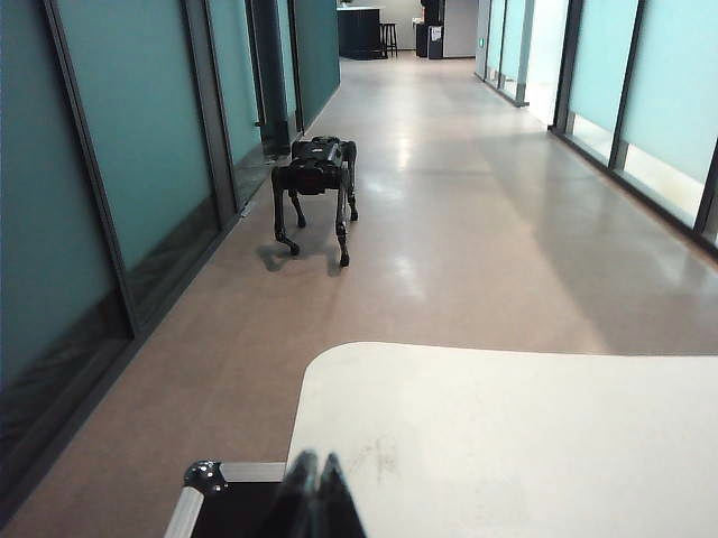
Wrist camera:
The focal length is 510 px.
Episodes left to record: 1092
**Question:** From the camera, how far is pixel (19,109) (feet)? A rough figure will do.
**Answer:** 4

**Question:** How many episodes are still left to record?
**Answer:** 1092 episodes

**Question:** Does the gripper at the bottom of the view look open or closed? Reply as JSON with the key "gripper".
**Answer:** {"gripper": "closed"}

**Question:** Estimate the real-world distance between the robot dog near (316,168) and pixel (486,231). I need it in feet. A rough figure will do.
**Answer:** 3

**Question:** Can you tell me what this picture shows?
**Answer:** A black four-legged robot stands in a corridor lined with frosted glass panels, with a white tabletop and the corner of a metal-edged black case in the foreground.

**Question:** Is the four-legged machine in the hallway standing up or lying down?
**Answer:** Standing up

